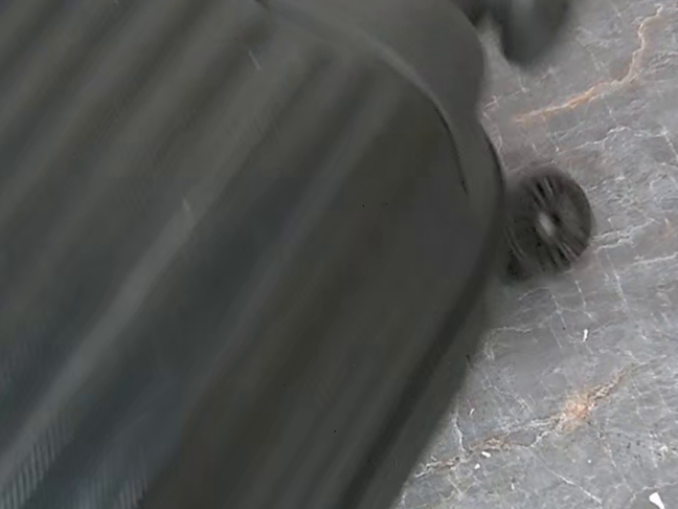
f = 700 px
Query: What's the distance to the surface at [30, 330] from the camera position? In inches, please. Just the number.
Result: 7.3
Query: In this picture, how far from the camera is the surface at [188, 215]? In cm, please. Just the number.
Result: 18.7
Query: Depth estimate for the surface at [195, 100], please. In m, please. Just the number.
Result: 0.202
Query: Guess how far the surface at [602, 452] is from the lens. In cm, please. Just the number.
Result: 32.7
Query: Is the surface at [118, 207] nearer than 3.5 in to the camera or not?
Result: No
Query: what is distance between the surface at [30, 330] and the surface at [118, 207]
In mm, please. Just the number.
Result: 34
